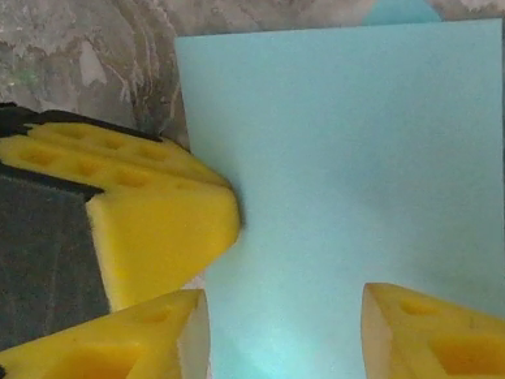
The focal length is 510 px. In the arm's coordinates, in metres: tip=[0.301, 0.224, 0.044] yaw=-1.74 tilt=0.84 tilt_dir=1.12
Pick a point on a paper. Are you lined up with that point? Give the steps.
Paper: pixel (354, 137)
Going straight down, the gripper lands at: (372, 260)
Error right in the image: about -0.004 m
Error up in the image: about 0.027 m
Image right, in the arm's axes = (cos(yaw), sin(yaw)) = (cos(-1.74), sin(-1.74)) = (-0.168, -0.986)
Image up, in the arm's axes = (-sin(yaw), cos(yaw)) = (0.986, -0.168)
Move = error right * image right + error up * image up = -0.004 * (-0.168, -0.986) + 0.027 * (0.986, -0.168) = (0.027, -0.001) m
New position = tip + move = (0.301, 0.224) + (0.027, -0.001) = (0.328, 0.223) m
Distance to move = sqrt(0.027^2 + (-0.001)^2) = 0.027 m
Lined up (within 0.02 m)? 0.027 >= 0.02, so no
